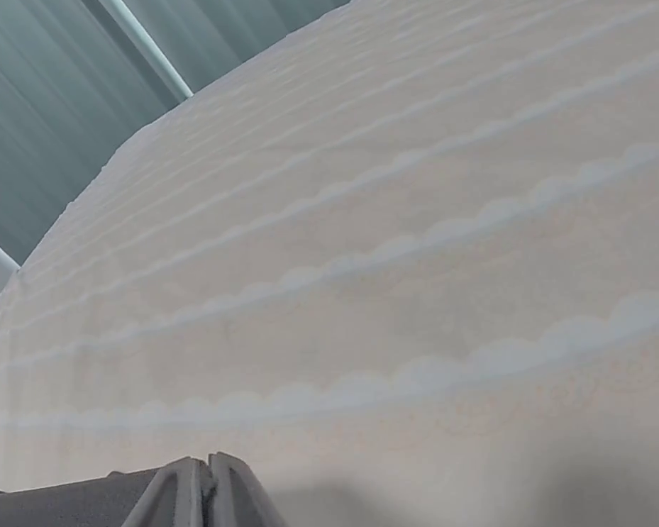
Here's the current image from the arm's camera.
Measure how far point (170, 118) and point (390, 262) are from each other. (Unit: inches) Close to 38.9 inches.
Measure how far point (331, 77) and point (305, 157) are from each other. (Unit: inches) Close to 8.3 inches.
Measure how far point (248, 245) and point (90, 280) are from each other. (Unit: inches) Close to 9.2 inches.
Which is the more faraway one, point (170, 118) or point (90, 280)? Point (170, 118), I'd say.
